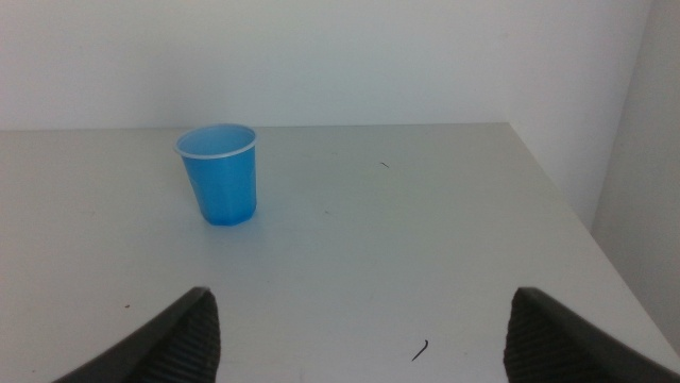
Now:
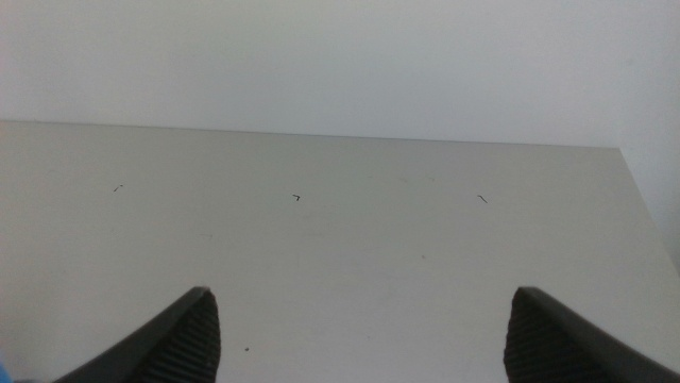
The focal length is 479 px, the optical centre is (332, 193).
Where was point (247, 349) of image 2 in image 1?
[125, 304]
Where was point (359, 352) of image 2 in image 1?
[253, 293]
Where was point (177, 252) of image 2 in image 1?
[53, 229]
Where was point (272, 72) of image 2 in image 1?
[166, 62]
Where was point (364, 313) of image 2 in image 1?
[261, 261]
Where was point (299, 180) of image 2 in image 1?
hidden
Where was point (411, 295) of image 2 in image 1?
[310, 242]
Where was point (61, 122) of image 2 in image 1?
out of view
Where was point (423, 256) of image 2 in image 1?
[323, 212]
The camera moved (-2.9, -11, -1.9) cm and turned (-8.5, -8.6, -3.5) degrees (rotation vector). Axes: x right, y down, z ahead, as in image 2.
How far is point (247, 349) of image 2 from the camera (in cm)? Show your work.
Match in image 1: (125, 304)
Lens distortion: small
With the camera's turn undone = (125, 304) rotated by (8.5, 8.6, 3.5) degrees = (205, 218)
Disparity in y = 218 - 349 = -131 px
Pixels from centre = 218 - 193 = 25 px
Depth = (focal length * move down - pixels from centre * move ahead) / disparity = (479 * (-11) - 25 * (-1.9)) / (-131) = (-5269 - (-47.5)) / (-131) = -5221.5 / (-131) = 39.9 cm
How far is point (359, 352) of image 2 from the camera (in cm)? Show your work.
Match in image 1: (253, 293)
Lens distortion: small
With the camera's turn undone = (253, 293) rotated by (8.5, 8.6, 3.5) degrees = (323, 217)
Disparity in y = 217 - 352 = -135 px
Pixels from centre = 217 - 193 = 24 px
Depth = (focal length * move down - pixels from centre * move ahead) / disparity = (479 * (-11) - 24 * (-1.9)) / (-135) = (-5269 - (-45.6)) / (-135) = -5223.4 / (-135) = 38.7 cm
